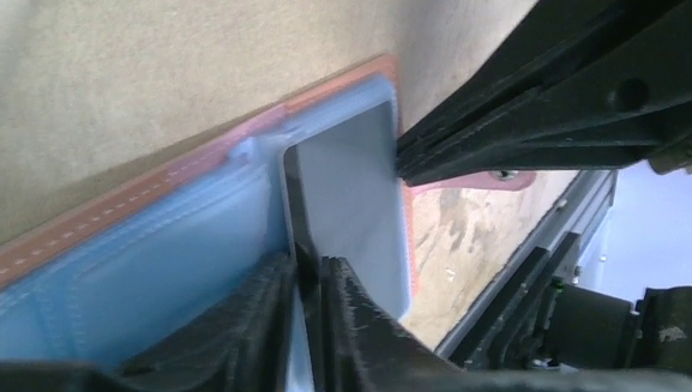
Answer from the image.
Depth to the grey credit card near (356, 188), please. -> 16.8 centimeters
Distance of the surface at (180, 5) from camera < 20 centimeters? -> Yes
How much further from the lens than the surface at (109, 356) is the surface at (497, 357)? -> 24.5 centimeters
Does the gap between the lens and the surface at (224, 329) exceed 5 centimeters? -> Yes
Please compare the surface at (60, 101) and the surface at (510, 124) and say which is nearer to the camera. -> The surface at (60, 101)
